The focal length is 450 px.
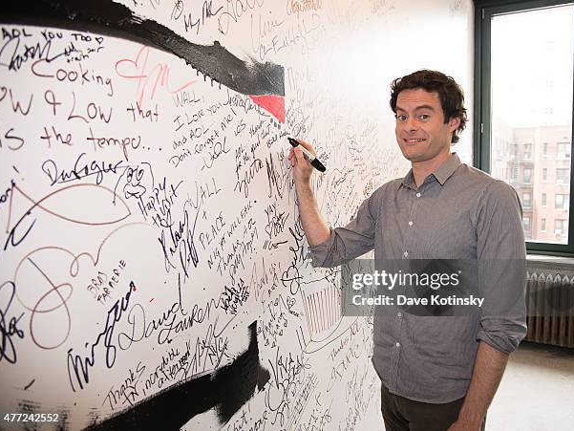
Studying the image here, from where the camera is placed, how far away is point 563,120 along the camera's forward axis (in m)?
3.32

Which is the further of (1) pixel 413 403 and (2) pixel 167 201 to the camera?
(1) pixel 413 403

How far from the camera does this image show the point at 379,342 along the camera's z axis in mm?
1279

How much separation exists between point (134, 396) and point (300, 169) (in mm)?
687

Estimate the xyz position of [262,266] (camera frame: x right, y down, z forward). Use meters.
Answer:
(-0.06, 0.13, 1.13)

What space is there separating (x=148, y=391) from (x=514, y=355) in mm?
3171

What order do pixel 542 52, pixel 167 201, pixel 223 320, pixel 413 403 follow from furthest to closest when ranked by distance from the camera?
pixel 542 52, pixel 413 403, pixel 223 320, pixel 167 201

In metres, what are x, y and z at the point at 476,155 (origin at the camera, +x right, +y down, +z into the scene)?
(1.56, -0.50, 3.68)

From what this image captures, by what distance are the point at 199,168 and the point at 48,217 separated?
32 centimetres

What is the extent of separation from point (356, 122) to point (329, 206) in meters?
0.37

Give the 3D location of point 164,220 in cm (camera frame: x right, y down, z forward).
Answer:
(-23, 1, 84)

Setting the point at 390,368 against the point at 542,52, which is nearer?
the point at 390,368

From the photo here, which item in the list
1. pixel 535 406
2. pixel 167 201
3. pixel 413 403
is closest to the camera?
pixel 167 201

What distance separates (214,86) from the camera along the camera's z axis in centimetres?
94

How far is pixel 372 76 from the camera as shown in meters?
1.70

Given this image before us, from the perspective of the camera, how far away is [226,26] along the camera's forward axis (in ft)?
3.18

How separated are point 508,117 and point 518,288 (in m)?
2.91

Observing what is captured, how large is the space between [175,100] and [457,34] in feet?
8.83

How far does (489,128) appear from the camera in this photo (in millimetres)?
3610

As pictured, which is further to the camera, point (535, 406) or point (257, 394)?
point (535, 406)

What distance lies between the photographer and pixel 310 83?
1307 mm

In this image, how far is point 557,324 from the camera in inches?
126

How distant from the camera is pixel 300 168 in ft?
3.99
